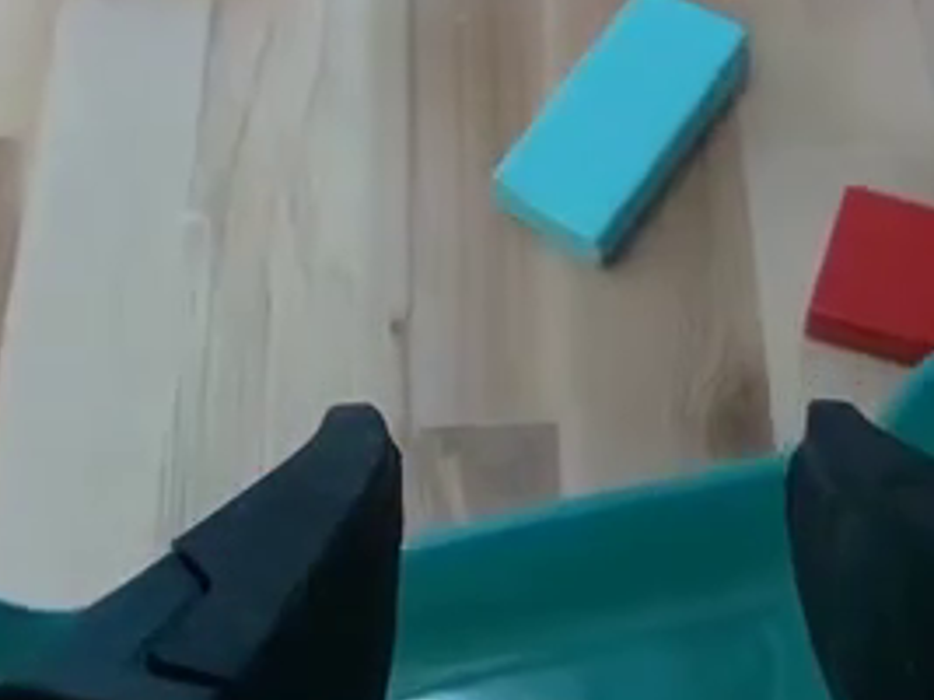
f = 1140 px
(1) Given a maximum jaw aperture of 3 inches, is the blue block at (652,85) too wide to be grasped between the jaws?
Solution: Nope.
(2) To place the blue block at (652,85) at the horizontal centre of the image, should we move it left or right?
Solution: left
